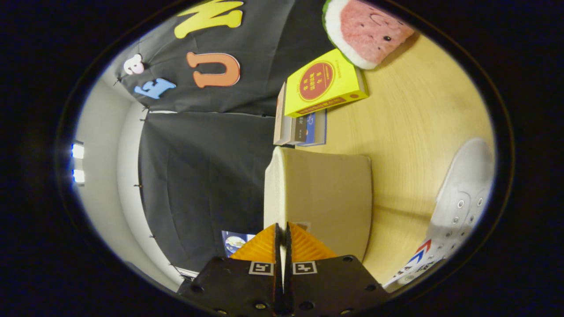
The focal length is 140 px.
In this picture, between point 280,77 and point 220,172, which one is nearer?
point 280,77

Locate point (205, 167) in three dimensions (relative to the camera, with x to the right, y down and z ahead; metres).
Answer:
(-0.567, 0.039, 0.880)

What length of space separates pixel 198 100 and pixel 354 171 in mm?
1010

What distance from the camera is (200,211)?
33.66 inches

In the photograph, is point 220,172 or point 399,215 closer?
point 399,215

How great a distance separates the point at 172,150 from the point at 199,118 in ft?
1.145

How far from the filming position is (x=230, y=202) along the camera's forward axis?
0.917 m

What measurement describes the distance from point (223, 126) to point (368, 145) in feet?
3.037

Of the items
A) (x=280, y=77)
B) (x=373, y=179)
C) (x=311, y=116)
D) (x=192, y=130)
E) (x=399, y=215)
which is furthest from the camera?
(x=192, y=130)

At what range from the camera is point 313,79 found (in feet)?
0.998

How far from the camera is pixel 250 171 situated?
953mm

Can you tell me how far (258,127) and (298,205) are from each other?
895mm

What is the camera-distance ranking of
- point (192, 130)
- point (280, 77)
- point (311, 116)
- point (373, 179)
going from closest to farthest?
point (373, 179) → point (311, 116) → point (280, 77) → point (192, 130)

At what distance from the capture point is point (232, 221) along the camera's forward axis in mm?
915

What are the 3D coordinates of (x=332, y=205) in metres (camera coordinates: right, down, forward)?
(0.059, 0.062, 0.164)

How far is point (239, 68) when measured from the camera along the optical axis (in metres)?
0.496

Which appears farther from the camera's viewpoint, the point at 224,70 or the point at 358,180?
the point at 224,70

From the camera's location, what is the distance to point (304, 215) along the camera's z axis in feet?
0.478

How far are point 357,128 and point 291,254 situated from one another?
304 mm

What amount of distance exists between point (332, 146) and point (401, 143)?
0.752 ft

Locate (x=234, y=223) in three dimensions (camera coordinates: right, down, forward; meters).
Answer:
(-0.384, 0.525, 0.919)

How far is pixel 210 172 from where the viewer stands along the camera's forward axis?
88.9cm

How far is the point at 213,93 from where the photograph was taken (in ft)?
2.252
